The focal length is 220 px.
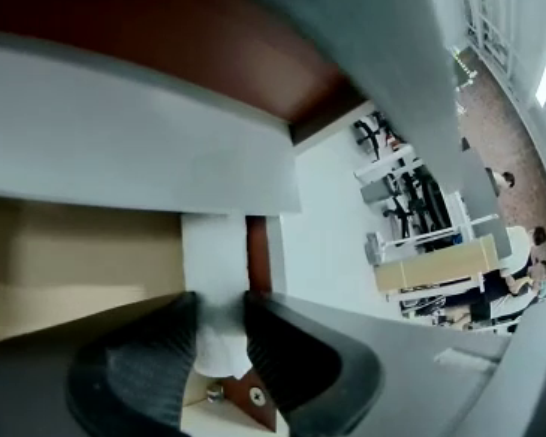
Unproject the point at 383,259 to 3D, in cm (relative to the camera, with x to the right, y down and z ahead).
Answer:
(85.2, 32.6, 174.8)

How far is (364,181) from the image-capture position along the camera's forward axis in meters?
2.225

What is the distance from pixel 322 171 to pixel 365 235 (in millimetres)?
659

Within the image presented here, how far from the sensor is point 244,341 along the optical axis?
120mm

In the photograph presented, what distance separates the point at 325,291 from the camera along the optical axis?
1263 millimetres

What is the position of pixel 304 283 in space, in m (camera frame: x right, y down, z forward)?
(0.161, 0.325, 1.155)

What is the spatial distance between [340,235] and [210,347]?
152.1cm

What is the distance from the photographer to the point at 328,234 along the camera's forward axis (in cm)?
144.3

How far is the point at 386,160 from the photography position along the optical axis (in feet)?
6.408

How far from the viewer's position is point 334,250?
4.730ft

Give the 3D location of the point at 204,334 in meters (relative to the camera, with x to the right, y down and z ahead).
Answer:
(-0.034, 0.064, 0.114)

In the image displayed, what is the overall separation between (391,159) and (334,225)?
0.936 meters

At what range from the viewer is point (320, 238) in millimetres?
1370

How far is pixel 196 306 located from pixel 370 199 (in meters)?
2.154

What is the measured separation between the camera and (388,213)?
2396 millimetres

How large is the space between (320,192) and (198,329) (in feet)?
4.858

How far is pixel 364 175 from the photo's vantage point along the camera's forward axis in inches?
88.69
